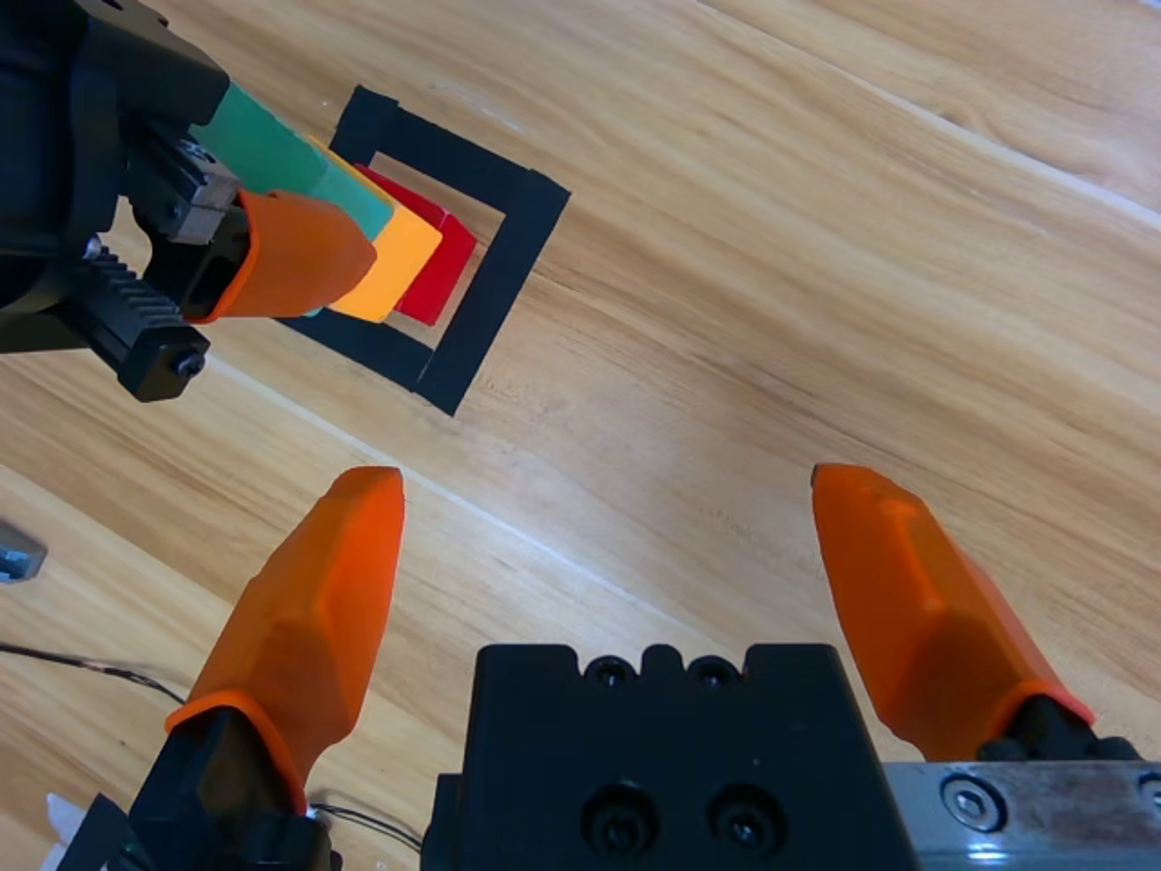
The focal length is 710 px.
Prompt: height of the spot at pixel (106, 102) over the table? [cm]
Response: Its height is 18.0 cm.

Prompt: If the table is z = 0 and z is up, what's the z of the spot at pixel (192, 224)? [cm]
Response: It's 16.8 cm up.

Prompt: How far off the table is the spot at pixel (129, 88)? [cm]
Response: Its height is 17.6 cm.

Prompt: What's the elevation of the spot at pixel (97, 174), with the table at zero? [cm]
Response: It's 17.9 cm up.

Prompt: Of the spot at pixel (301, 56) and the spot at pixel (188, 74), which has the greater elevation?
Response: The spot at pixel (188, 74) is higher.

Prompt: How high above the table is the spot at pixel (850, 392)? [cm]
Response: It's 0.0 cm up.

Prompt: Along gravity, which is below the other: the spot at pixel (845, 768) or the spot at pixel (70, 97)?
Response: It's the spot at pixel (70, 97).

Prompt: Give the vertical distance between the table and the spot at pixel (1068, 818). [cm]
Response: Its height is 21.0 cm.

